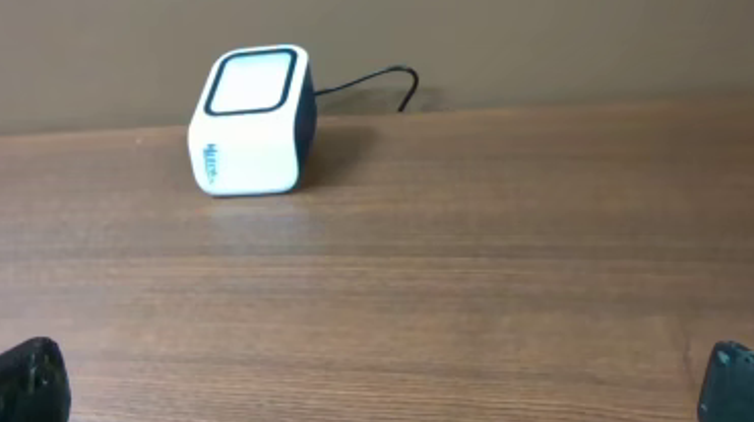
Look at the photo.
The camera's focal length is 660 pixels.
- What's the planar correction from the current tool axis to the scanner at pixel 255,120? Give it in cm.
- Shift 10.4cm to the left and 13.7cm down.
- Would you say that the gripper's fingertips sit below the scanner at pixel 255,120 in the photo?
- Yes.
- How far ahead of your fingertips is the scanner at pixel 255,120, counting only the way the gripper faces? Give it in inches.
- Approx. 15.8in.
